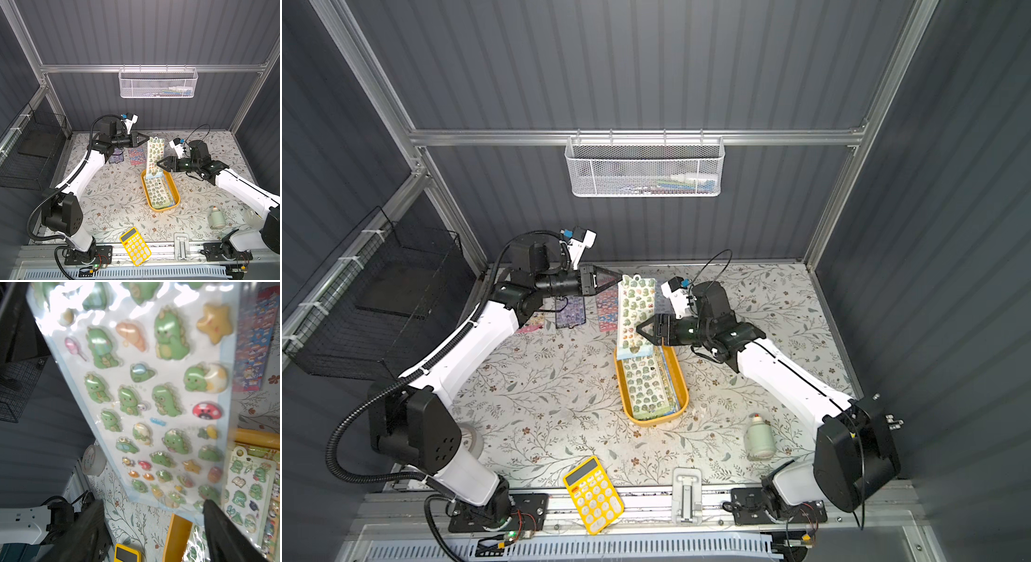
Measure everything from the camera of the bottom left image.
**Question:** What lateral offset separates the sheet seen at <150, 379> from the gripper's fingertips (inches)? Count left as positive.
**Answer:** 0.1

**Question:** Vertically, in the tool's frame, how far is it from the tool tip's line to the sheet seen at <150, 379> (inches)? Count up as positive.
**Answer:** 2.7

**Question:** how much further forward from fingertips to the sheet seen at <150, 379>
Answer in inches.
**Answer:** 0.6

